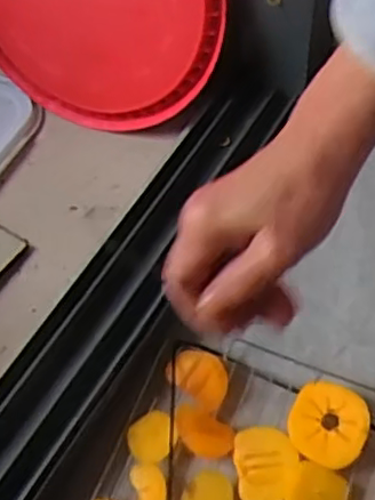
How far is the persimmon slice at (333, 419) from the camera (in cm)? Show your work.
Opposite edges: (329, 381), (329, 469)
True size ≈ 6.8 cm
Size in the image = 469 - 381 = 88 px
Focal length ≈ 710 px
Depth = focal length * true size / size in the image = 710 * 6.8 / 88 = 54.9 cm
